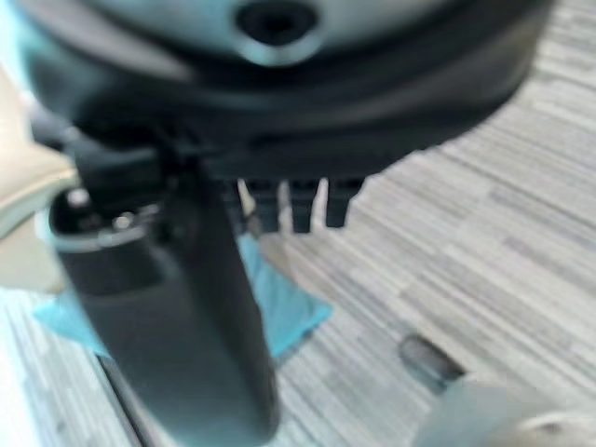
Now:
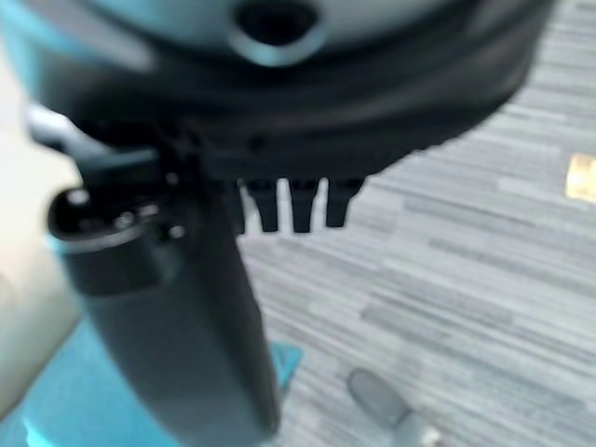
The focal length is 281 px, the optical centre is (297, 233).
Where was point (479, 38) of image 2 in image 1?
on the gripper
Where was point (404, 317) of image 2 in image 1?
[447, 308]
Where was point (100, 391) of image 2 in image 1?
hidden
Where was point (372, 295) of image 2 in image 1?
[420, 278]
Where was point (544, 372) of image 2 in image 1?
[587, 409]
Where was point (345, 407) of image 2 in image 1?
[359, 369]
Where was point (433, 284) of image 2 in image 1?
[492, 284]
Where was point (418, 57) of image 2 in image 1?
on the gripper
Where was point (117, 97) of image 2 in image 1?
on the gripper
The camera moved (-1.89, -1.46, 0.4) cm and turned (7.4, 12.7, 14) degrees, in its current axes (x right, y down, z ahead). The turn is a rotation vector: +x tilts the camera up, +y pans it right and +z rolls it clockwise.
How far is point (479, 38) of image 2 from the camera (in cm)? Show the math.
Match in image 1: it moves with the camera, so can't triangulate
Estimated depth ~ 4.6 cm
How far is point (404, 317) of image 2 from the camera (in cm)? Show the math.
Match in image 1: (447, 308)
Lens distortion: small
With the camera's turn undone = (447, 308) rotated by (-7.4, -12.7, -14) degrees = (395, 309)
Shift in x = 395 - 404 = -9 px, too small to triangulate
Estimated depth ~ 58.7 cm
